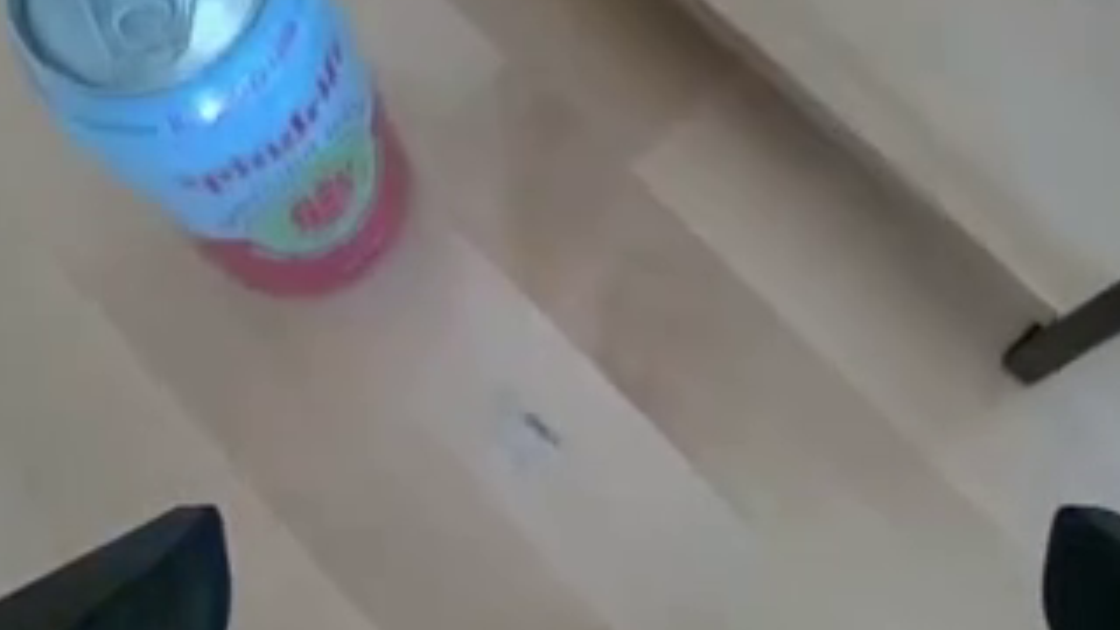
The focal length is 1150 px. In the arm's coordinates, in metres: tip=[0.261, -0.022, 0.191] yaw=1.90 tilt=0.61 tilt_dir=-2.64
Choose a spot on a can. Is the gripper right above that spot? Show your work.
Can: pixel (218, 85)
Where the gripper would land: (681, 621)
Error right in the picture: about -0.086 m
Error up in the picture: about 0.099 m
Picture right, in the arm's axes = (cos(yaw), sin(yaw)) = (cos(1.90), sin(1.90)) = (-0.323, 0.946)
Picture up, in the arm's axes = (-sin(yaw), cos(yaw)) = (-0.946, -0.323)
Move = error right * picture right + error up * picture up = -0.086 * (-0.323, 0.946) + 0.099 * (-0.946, -0.323) = (-0.066, -0.113) m
New position = tip + move = (0.261, -0.022) + (-0.066, -0.113) = (0.195, -0.135) m
Length of the move = sqrt((-0.066)^2 + (-0.113)^2) = 0.131 m
Lined up (within 0.02 m)? 0.131 >= 0.02, so no
